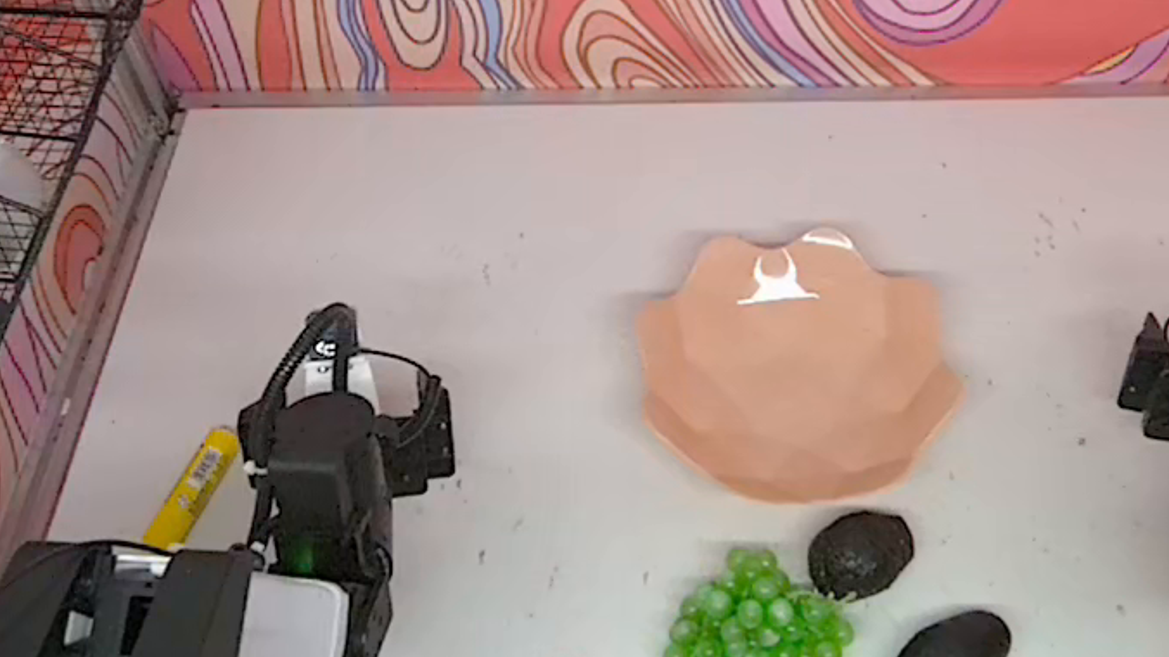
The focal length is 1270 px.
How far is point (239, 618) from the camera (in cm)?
51.4
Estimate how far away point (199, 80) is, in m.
1.261
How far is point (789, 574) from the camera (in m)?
0.903
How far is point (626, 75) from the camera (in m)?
1.269
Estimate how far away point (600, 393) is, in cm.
102.8
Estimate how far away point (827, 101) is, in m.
1.268
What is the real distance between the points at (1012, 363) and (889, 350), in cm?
11.1
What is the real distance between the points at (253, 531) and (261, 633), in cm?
16.8
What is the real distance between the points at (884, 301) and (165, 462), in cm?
57.7
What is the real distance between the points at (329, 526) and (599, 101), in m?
0.628
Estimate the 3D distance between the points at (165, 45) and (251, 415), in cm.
52.1
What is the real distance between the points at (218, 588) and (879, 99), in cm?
89.4
